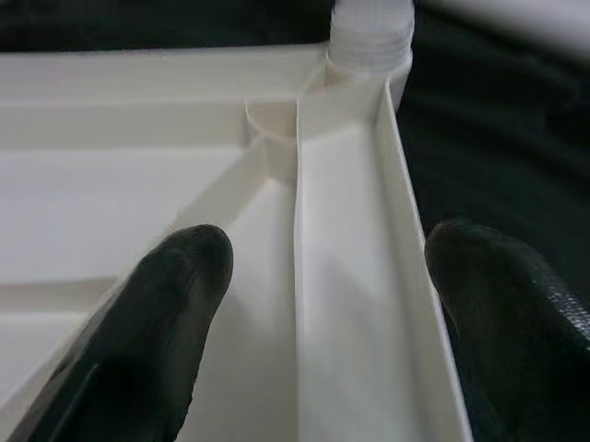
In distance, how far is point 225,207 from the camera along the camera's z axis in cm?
17.0

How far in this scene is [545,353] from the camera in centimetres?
5.9

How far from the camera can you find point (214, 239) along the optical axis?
0.295 feet

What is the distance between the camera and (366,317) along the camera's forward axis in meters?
0.133

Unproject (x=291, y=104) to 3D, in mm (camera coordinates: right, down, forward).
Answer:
(-4, -61, 199)

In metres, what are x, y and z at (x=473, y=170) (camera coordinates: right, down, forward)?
(0.097, -0.027, 0.209)

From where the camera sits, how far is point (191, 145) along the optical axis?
201 mm

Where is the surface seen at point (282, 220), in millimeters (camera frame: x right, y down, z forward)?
(-8, 1, 175)

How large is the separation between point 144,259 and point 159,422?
30 mm

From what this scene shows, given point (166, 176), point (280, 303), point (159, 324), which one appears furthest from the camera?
point (166, 176)

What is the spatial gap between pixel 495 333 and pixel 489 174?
0.161 metres

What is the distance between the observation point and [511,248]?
0.073 metres

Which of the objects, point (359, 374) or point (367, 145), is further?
point (367, 145)

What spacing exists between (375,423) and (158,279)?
0.081m

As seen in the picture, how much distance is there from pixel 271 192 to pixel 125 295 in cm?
12.7

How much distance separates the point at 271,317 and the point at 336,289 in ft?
0.086

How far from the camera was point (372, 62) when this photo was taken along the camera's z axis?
0.193m

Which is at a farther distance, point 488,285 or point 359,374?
point 359,374

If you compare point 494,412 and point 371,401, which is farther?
point 371,401

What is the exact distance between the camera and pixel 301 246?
15.6cm

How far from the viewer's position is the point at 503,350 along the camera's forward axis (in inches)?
2.66

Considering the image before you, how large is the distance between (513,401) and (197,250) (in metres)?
0.067

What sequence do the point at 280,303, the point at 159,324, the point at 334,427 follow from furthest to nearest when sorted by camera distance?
the point at 280,303 → the point at 334,427 → the point at 159,324
